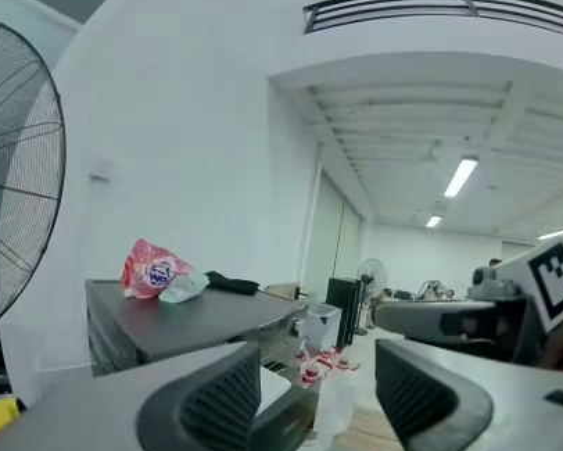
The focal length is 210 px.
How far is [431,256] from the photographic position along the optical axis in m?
4.234

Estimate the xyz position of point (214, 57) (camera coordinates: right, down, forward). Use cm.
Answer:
(-46.0, -106.6, 113.8)

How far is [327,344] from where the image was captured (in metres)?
1.744

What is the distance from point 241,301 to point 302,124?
2072 millimetres

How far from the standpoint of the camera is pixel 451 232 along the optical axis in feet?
13.561

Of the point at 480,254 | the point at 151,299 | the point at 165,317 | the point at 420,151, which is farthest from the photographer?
the point at 480,254

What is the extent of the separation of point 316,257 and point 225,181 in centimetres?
215.9

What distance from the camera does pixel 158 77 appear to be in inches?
35.48

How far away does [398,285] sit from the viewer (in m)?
4.423

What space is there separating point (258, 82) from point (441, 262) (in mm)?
5201

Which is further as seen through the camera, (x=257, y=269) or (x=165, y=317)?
(x=257, y=269)

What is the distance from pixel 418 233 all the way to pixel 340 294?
336.5 centimetres

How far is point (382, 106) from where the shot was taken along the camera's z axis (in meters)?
1.897

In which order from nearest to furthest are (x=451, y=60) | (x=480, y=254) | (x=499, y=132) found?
(x=451, y=60) < (x=499, y=132) < (x=480, y=254)

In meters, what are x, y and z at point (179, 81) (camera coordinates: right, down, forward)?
(-0.581, -0.790, 1.001)

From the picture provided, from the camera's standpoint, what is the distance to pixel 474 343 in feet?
0.343

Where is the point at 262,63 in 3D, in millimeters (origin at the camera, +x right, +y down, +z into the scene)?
(-192, -1330, 1499)

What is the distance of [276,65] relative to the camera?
1.560 meters

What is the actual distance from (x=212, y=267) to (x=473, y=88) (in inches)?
101.58

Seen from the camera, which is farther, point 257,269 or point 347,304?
point 347,304

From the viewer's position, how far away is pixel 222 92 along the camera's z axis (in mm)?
1255

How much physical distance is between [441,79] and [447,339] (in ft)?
7.182

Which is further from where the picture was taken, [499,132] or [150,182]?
[499,132]
